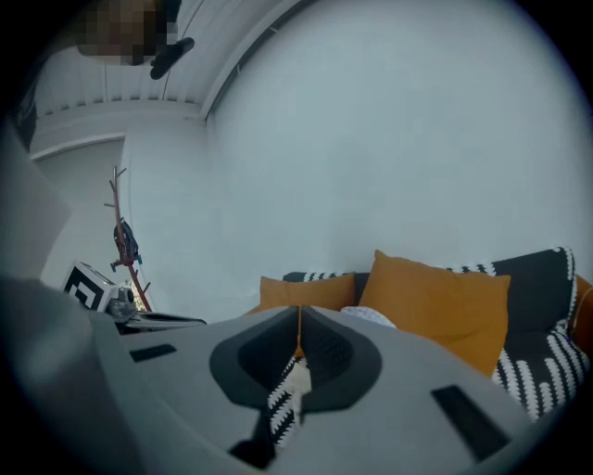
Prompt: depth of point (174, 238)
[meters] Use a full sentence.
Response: Along the camera's viewing axis, point (174, 238) is 1.093 meters out.

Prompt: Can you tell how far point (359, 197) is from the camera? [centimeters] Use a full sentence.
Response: Point (359, 197) lies at roughly 55.4 centimeters from the camera.

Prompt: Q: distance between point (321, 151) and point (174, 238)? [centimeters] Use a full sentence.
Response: From point (321, 151) to point (174, 238) it is 145.1 centimeters.

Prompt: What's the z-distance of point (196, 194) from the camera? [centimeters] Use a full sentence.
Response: Seen from the camera, point (196, 194) lies at a depth of 128.5 centimeters.

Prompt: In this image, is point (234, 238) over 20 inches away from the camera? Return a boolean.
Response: true

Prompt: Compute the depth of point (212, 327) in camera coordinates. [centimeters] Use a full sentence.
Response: Point (212, 327) is at a depth of 6.0 centimeters.

